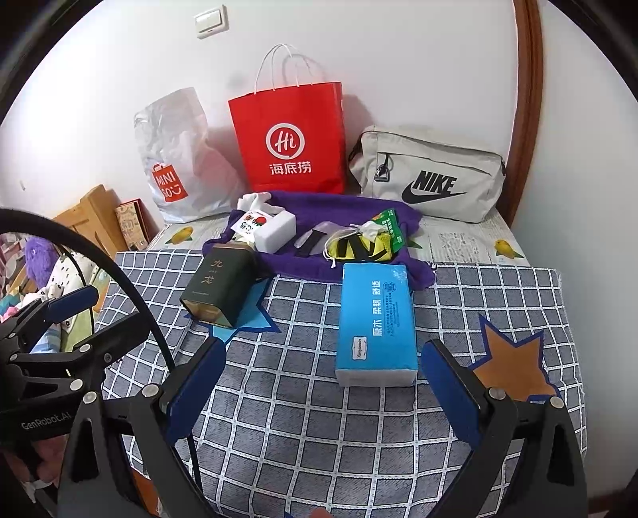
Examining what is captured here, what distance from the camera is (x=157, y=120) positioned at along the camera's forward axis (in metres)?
0.34

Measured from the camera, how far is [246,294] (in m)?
0.38

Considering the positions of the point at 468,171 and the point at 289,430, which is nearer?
the point at 289,430

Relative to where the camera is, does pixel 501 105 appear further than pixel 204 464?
Yes

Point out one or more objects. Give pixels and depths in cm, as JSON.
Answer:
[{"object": "blue tissue pack", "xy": [375, 323], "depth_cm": 26.5}]

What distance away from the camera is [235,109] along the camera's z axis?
16.44 inches

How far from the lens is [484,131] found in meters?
0.48

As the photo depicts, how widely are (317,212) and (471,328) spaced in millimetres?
383

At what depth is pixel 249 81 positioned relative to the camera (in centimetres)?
46.1

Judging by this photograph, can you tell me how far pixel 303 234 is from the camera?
0.47 m

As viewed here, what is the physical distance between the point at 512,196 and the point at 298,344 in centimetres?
71.2

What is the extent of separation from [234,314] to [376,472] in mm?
283

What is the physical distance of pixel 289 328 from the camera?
1.111 feet

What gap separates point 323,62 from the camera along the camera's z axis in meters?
0.42

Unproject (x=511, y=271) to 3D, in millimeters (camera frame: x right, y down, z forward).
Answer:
(334, 1, 344)

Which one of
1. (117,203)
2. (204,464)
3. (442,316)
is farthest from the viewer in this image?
(117,203)

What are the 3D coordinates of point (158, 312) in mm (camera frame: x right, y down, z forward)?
(-303, 76, 370)

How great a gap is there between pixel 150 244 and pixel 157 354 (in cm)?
35.5
